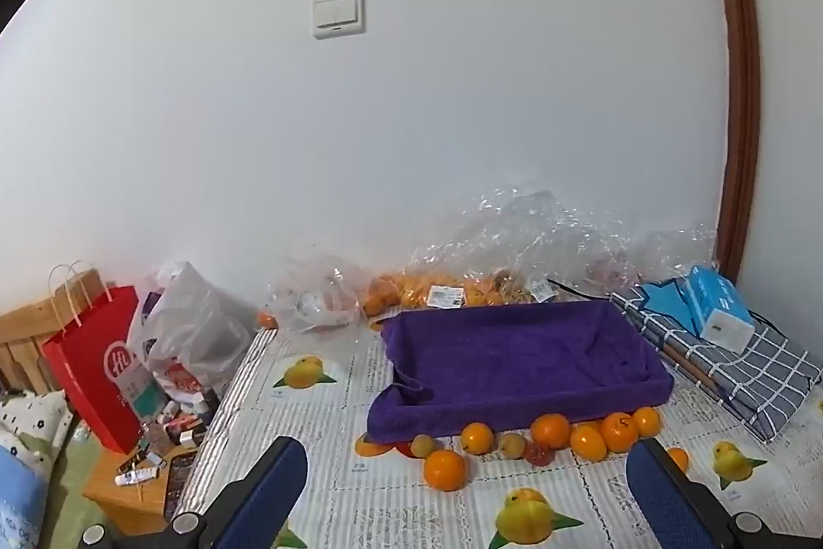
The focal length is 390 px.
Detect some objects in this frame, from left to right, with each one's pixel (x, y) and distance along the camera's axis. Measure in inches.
1. white plastic bag: [193, 340], 21.2 in
2. clear plastic bag: [320, 291], 19.1 in
3. orange fruit: [363, 447], 15.3 in
4. orange fruit: [444, 469], 13.2 in
5. orange fruit: [477, 438], 14.6 in
6. purple fabric tray: [506, 367], 19.5 in
7. orange fruit: [552, 430], 14.5 in
8. orange fruit: [586, 441], 14.2 in
9. orange fruit: [619, 430], 14.2 in
10. orange fruit: [648, 420], 14.9 in
11. clear plastic bag: [661, 256], 27.6 in
12. blue tissue pack: [721, 318], 18.7 in

